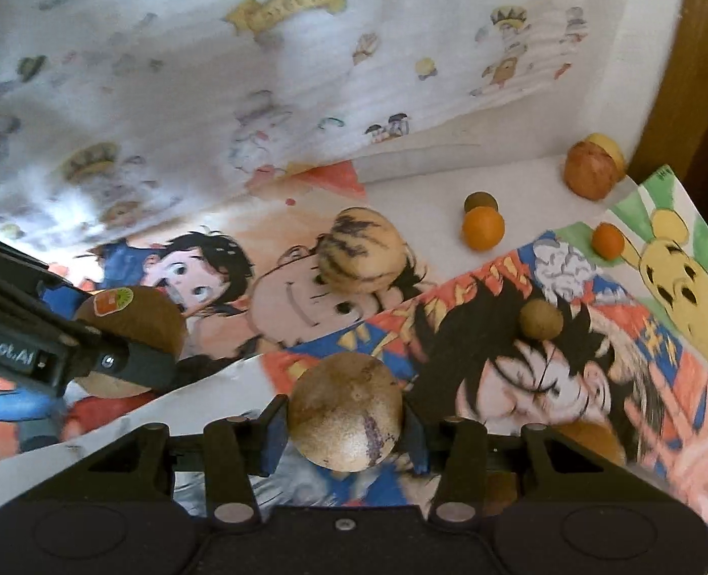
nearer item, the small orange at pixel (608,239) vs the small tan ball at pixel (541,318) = small tan ball
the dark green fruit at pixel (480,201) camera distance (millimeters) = 285
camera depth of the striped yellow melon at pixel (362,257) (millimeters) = 209
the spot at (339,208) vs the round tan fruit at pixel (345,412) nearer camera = round tan fruit at pixel (345,412)
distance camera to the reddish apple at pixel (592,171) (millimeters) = 325
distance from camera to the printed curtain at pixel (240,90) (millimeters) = 187
